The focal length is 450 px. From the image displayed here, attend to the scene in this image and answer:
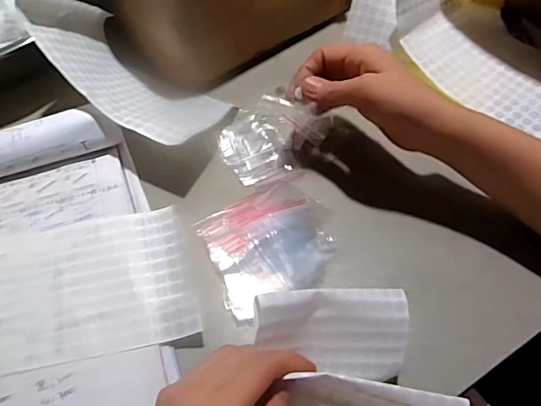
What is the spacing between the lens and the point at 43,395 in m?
0.328

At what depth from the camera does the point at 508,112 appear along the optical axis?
50.1 cm

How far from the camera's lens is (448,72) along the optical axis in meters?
0.534

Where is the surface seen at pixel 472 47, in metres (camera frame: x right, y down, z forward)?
(0.235, -0.180, 0.553)

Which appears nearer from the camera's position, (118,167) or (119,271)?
(119,271)

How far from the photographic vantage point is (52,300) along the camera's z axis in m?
0.372

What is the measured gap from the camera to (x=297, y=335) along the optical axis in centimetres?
29.8

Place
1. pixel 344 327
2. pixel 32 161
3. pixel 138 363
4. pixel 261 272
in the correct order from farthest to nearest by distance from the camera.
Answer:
pixel 32 161 > pixel 261 272 > pixel 138 363 > pixel 344 327

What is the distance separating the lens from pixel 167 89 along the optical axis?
515 mm

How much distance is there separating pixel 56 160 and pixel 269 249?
22.4cm

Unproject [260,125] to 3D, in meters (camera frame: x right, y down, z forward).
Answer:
(-0.011, -0.080, 0.486)

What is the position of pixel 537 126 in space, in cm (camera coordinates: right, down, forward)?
(27.8, -7.8, 48.8)

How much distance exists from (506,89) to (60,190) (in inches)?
18.98

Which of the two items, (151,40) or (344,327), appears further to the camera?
(151,40)

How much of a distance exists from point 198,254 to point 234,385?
15.9 cm

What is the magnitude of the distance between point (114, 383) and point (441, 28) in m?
0.524

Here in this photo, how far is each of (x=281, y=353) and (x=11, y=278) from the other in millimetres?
252

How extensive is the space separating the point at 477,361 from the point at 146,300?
0.274 metres

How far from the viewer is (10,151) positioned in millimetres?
421

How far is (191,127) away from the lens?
0.440m

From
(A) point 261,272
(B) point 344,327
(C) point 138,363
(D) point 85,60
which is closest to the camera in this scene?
(B) point 344,327

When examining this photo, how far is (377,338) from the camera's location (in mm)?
323

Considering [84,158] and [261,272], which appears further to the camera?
[84,158]
